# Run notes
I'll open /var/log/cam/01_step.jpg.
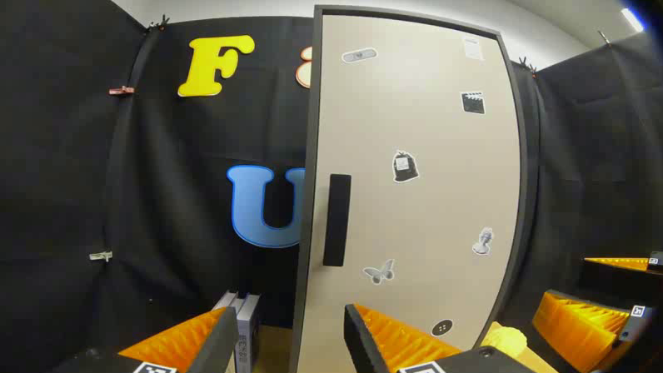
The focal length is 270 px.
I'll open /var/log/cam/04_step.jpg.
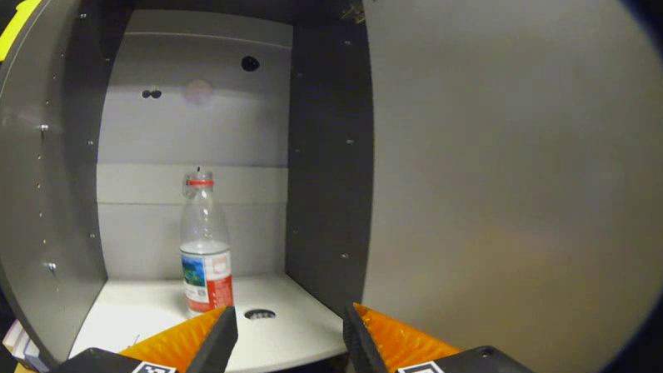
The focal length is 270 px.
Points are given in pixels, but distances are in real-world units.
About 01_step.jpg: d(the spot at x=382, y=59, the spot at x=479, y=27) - 271 mm
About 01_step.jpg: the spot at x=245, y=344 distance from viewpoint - 480 mm
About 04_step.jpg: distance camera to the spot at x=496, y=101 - 153 mm
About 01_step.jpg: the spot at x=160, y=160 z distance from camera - 803 mm
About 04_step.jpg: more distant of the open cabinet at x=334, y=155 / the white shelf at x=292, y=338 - the open cabinet
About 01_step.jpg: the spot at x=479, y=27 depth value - 399 mm
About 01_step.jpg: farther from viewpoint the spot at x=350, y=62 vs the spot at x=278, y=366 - the spot at x=278, y=366
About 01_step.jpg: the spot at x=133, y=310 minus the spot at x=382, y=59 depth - 363 mm
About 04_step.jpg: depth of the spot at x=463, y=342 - 160 mm
